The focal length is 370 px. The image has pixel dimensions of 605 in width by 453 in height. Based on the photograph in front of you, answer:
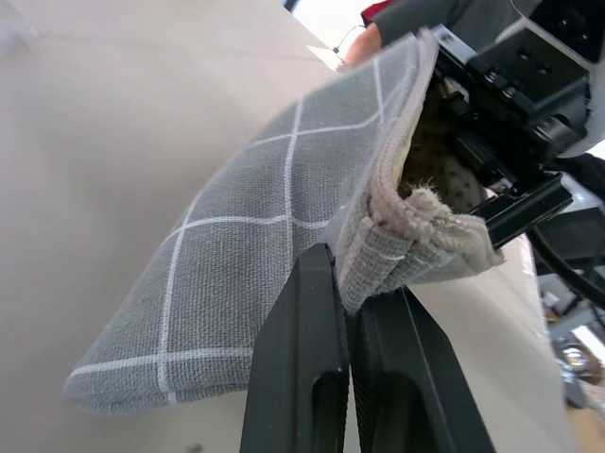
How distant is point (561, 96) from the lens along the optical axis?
0.128 meters

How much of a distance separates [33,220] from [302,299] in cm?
11.6

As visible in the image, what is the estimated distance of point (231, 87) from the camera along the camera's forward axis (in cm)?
29.8

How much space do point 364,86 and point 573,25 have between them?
0.074 meters

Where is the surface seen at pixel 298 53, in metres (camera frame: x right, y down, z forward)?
(-0.005, -0.255, 0.537)

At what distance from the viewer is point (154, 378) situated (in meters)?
0.086

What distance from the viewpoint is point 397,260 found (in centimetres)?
6.2

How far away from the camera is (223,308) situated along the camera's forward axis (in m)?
0.094

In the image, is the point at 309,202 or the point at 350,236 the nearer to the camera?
the point at 350,236

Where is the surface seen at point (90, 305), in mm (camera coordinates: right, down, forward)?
(-65, 23, 115)

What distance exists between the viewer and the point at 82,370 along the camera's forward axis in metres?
0.094

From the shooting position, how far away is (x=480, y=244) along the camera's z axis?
0.064 meters

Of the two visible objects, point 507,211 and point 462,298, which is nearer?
point 507,211

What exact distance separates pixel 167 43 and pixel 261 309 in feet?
0.888

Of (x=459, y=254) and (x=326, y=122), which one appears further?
(x=326, y=122)

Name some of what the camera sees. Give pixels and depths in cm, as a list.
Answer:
- pouch (285, 237): 10.9 cm

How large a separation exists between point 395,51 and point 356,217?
0.334ft

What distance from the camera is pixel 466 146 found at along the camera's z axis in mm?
150
